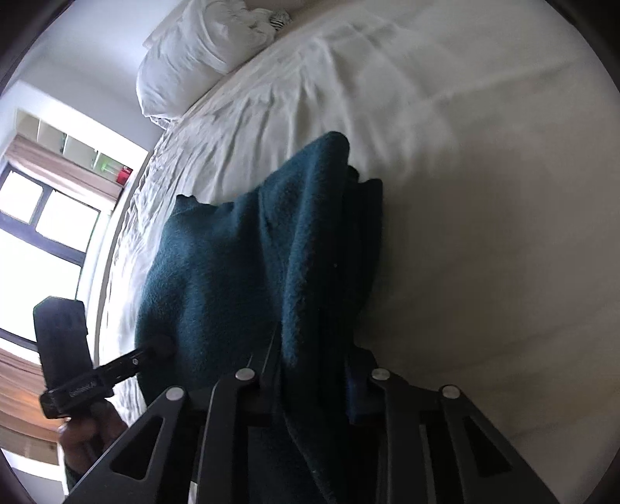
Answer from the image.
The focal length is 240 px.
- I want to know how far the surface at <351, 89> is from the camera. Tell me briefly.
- 212 millimetres.
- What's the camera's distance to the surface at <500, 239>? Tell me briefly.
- Around 97 millimetres.
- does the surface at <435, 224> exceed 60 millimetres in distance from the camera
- yes
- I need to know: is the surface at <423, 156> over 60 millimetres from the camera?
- yes
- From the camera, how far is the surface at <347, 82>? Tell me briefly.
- Looks like 222 millimetres.
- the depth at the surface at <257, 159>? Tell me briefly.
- Maybe 262 millimetres.
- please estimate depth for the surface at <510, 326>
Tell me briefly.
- Its depth is about 83 millimetres.
